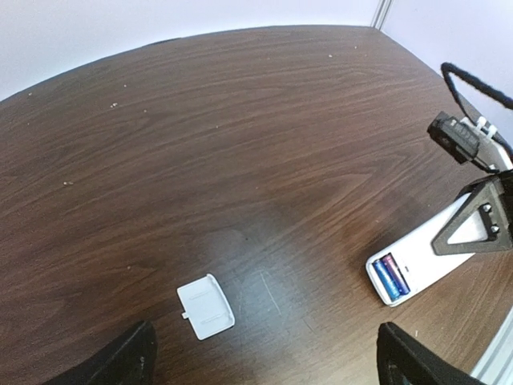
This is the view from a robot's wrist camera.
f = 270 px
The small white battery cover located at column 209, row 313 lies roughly thirteen centimetres from the fingertips.
